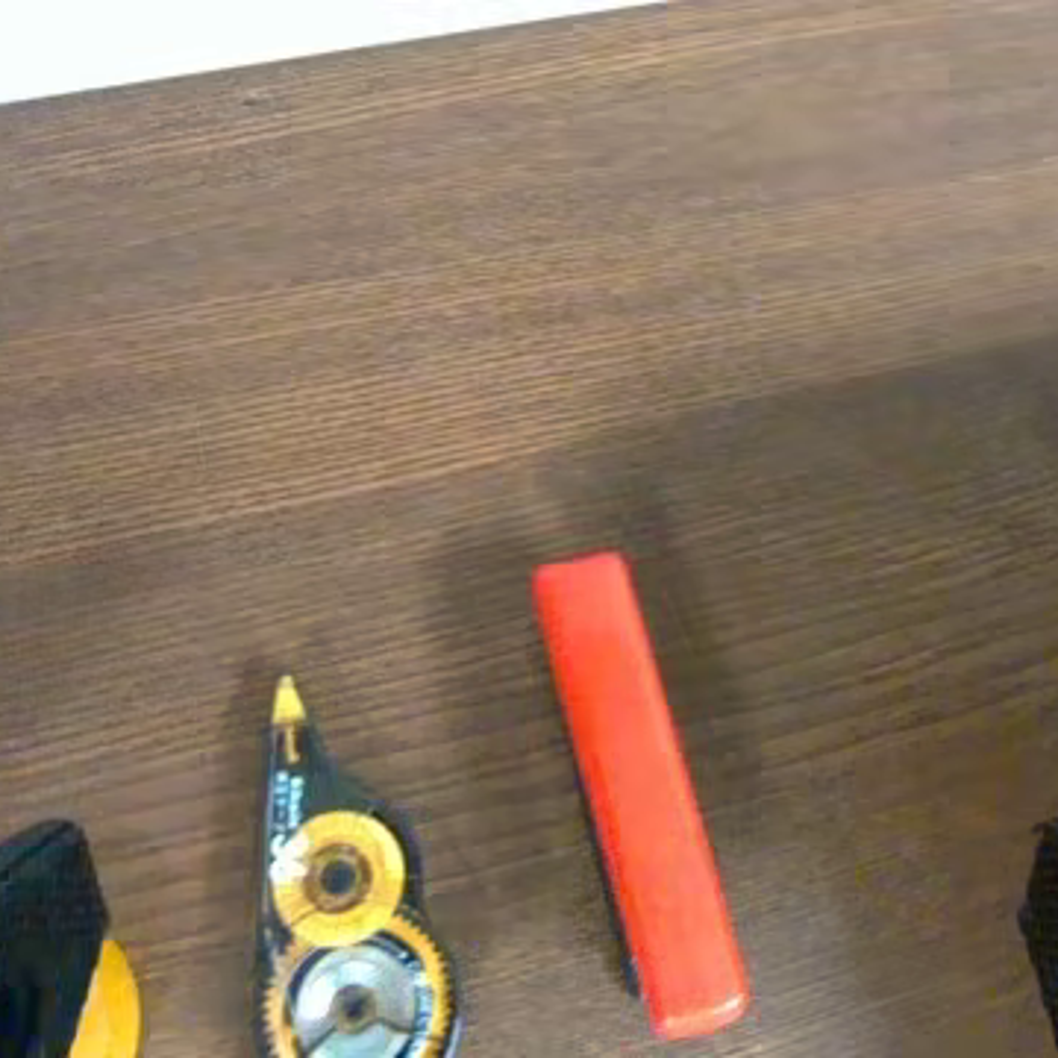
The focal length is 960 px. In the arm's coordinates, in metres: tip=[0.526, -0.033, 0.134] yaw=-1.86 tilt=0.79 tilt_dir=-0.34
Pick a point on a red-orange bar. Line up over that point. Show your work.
Red-orange bar: at (653, 841)
Where the gripper would land: (531, 865)
Error right in the image ≈ 0.025 m
Error up in the image ≈ 0.004 m
Image right, in the arm's axes = (cos(yaw), sin(yaw)) = (cos(-1.86), sin(-1.86)) = (-0.285, -0.958)
Image up, in the arm's axes = (-sin(yaw), cos(yaw)) = (0.958, -0.285)
Move = error right × image right + error up × image up = 0.025 × (-0.285, -0.958) + 0.004 × (0.958, -0.285) = (-0.003, -0.025) m
Goal = tip + move = (0.526, -0.033) + (-0.003, -0.025) = (0.523, -0.058) m
Distance to move = √((-0.003)² + (-0.025)²) = 0.025 m
Already lined up (within 0.02 m)? 0.025 ≥ 0.02, so no
